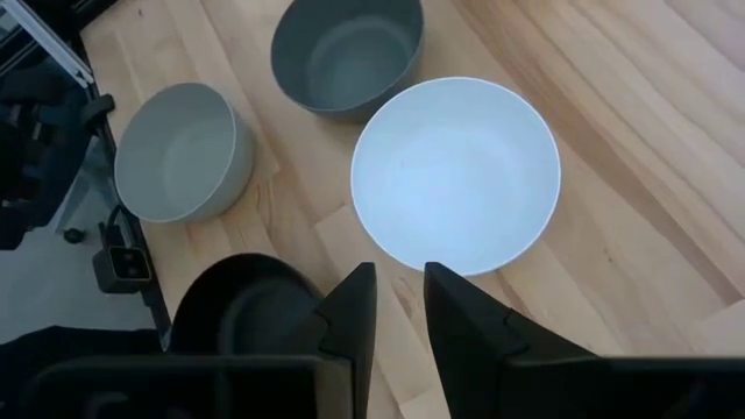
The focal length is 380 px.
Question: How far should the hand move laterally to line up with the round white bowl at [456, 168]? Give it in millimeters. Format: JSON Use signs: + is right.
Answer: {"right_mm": 70}

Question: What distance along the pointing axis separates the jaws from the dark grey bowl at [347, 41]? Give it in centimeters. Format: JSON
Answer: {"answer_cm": 37.8}

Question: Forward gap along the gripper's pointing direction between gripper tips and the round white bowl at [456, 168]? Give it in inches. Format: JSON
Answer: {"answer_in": 9.8}

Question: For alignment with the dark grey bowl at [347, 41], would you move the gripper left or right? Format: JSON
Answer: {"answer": "left"}

